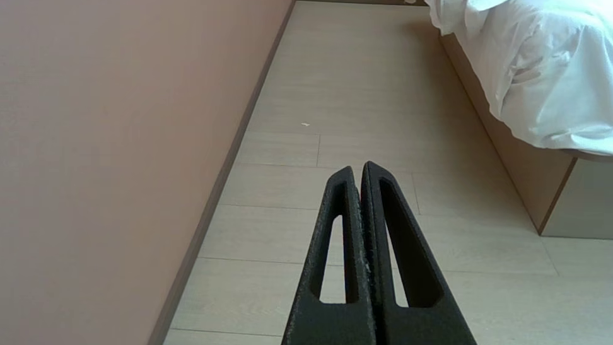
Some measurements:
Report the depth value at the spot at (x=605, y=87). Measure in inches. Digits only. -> 29.5
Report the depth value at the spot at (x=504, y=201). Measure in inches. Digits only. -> 45.1
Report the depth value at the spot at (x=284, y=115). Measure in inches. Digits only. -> 60.2
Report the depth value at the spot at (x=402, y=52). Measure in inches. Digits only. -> 80.6
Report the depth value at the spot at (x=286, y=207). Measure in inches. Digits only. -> 44.3
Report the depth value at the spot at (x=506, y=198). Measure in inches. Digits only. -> 45.4
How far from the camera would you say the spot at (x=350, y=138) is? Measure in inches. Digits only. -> 55.4
